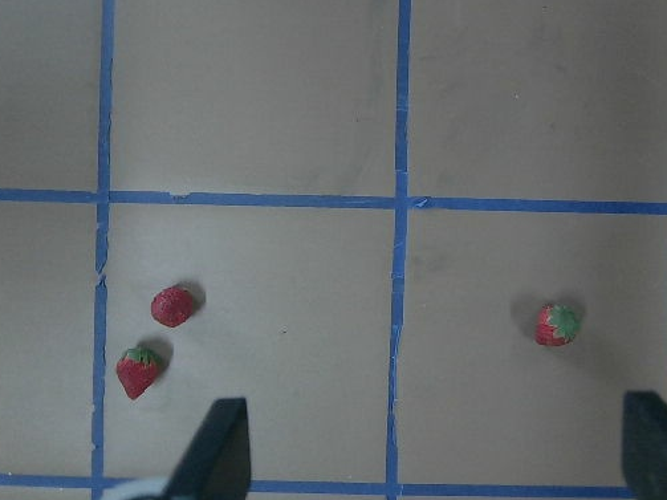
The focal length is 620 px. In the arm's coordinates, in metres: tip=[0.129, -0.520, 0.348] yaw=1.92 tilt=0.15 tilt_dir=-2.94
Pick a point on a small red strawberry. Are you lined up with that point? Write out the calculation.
Small red strawberry: pixel (139, 365)
Spot straight below the gripper: (395, 278)
Offset right in the image ~ -0.203 m
Offset up in the image ~ -0.062 m
Image right, in the arm's axes = (cos(yaw), sin(yaw)) = (cos(1.92), sin(1.92)) = (-0.342, 0.940)
Image up, in the arm's axes = (-sin(yaw), cos(yaw)) = (-0.940, -0.342)
Move = offset right * image right + offset up * image up = -0.203 * (-0.342, 0.940) + (-0.062) * (-0.940, -0.342) = (0.128, -0.170) m
Goal = tip + move = (0.129, -0.520) + (0.128, -0.170) = (0.257, -0.690) m
Length of the move = sqrt(0.128**2 + (-0.170)**2) = 0.213 m
Lined up (within 0.02 m)? 0.213 >= 0.02, so no
